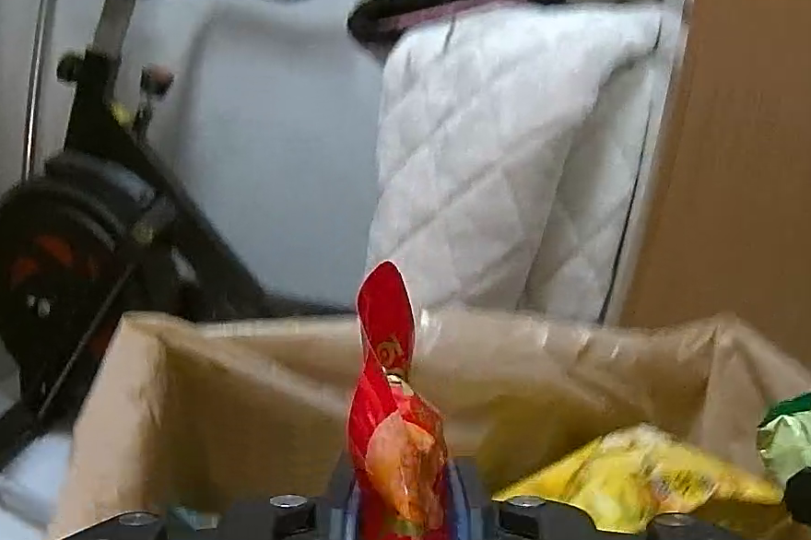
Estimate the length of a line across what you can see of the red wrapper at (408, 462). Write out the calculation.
Real size ≈ 1.6 cm
Opposite edges: (355, 468), (447, 459)
Size in pixels = √((447 − 355)² + (468 − 459)²) = 92 px
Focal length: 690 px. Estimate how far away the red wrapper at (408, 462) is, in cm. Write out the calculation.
Distance = focal length × real size ÷ size in pixels = 690 × 1.6 ÷ 92 = 12.0 cm
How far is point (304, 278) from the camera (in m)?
1.234
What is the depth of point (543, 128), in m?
0.636
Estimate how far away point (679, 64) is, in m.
0.466
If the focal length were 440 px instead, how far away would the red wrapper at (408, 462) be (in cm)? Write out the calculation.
Distance = focal length × real size ÷ size in pixels = 440 × 1.6 ÷ 92 = 7.7 cm
